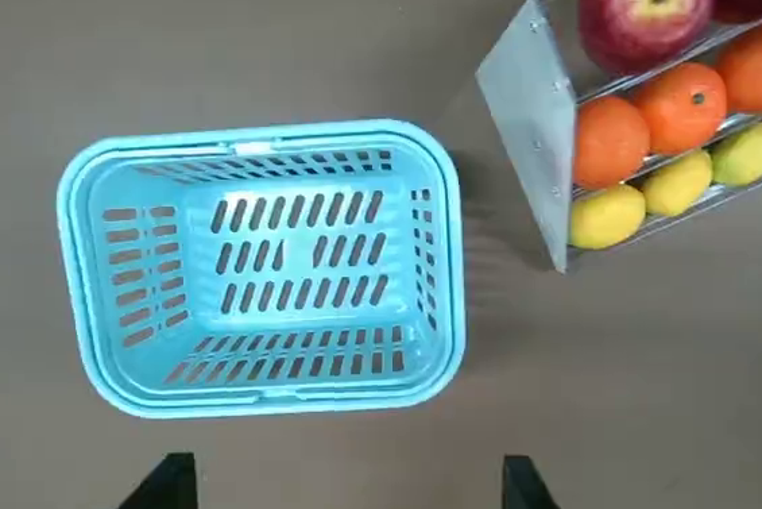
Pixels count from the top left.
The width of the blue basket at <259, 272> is 0.230 meters.
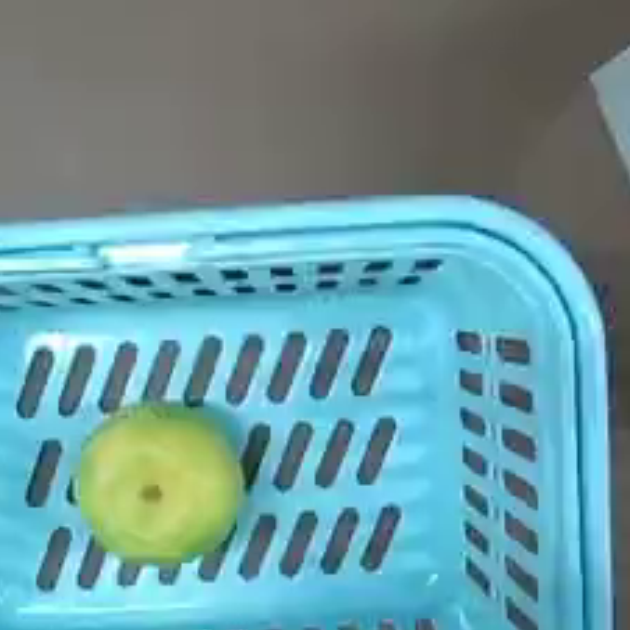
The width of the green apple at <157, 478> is 0.078 meters.
